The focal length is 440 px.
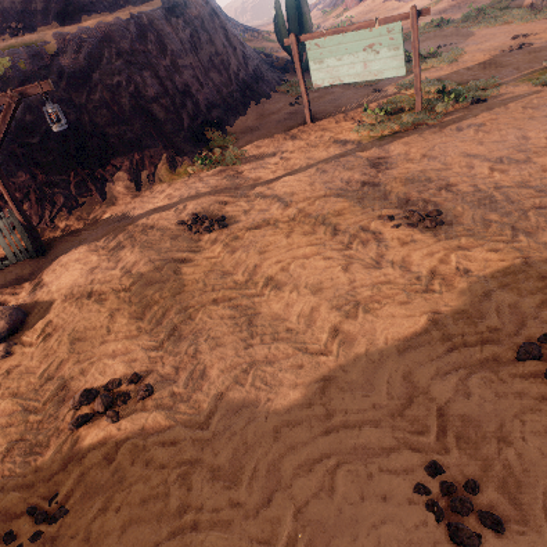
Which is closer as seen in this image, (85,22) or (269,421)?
(269,421)

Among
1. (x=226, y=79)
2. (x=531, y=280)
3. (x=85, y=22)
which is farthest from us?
(x=226, y=79)

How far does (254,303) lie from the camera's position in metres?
5.51

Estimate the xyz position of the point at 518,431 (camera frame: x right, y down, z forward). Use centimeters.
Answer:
(179, 115, 344)

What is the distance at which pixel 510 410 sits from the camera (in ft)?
11.8

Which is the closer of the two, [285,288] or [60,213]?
[285,288]

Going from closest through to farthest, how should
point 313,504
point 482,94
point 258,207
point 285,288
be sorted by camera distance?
point 313,504 → point 285,288 → point 258,207 → point 482,94

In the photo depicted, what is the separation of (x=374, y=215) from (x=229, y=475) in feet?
14.5

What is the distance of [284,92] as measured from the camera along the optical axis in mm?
15803

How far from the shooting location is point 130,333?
5.57 m

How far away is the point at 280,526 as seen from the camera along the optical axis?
3.19 m

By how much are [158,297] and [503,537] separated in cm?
456

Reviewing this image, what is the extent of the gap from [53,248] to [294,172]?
4.98 m

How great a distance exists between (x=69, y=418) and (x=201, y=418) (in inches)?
57.9

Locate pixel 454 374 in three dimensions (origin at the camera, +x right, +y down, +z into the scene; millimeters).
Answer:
(1554, 863, 3981)

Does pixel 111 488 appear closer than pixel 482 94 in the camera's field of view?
Yes

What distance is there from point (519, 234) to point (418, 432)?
10.5 feet

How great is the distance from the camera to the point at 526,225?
5746 mm

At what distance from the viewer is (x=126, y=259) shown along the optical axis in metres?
6.94

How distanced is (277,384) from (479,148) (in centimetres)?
615

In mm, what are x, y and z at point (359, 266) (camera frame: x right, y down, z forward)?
(1071, -102, 5702)

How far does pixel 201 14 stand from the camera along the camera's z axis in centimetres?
1489

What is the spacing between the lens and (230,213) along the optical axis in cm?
795
